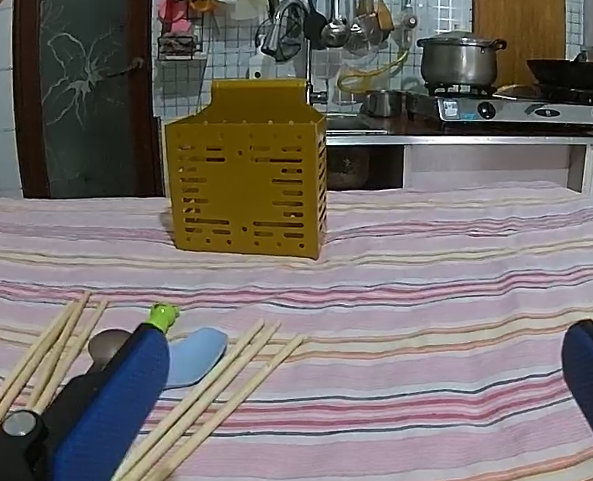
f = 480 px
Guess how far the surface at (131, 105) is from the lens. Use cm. 170.2 centimetres
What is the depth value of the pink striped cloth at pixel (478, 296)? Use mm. 354 millimetres
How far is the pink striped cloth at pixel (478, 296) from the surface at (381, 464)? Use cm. 18.8 centimetres
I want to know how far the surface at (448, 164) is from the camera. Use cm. 125.0 centimetres
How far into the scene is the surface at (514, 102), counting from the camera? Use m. 1.245 metres
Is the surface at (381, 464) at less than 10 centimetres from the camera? no
